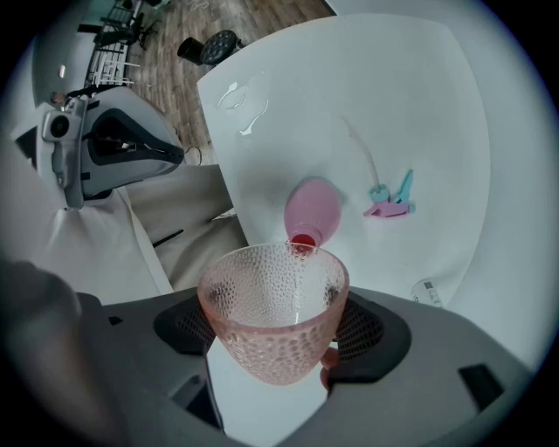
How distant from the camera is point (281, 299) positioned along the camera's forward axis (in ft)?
0.334

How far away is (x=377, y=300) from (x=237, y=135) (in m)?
0.309

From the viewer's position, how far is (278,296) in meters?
0.102

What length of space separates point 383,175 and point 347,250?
0.162m

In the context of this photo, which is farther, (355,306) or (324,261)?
(324,261)

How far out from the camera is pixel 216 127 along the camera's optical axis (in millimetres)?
235

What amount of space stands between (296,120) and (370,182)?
0.541 ft

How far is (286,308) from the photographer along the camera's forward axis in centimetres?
10.2

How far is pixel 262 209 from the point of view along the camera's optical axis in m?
0.285

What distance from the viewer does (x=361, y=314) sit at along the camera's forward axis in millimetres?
51

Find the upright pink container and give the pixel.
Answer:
(313, 209)

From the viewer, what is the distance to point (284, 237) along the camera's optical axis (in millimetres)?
298

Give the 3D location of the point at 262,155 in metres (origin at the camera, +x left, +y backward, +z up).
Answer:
(0.029, -0.236, 0.126)

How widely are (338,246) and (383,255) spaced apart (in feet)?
0.341

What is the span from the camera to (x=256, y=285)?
98 millimetres

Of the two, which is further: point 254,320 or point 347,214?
point 347,214

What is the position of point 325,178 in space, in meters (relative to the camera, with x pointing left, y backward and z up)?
(-0.084, -0.219, 0.077)

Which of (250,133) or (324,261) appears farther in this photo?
(250,133)
